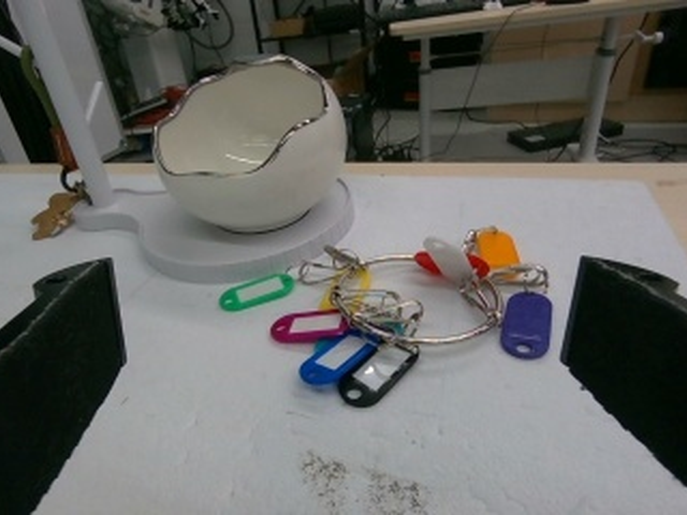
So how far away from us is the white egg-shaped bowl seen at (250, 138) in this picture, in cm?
Depth: 37.3 centimetres.
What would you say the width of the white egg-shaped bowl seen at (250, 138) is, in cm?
Somewhere near 12.2 centimetres.
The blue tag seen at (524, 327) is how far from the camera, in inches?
Its depth is about 8.9 inches.
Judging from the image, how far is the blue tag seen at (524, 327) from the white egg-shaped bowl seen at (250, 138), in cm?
24.4 centimetres or so.
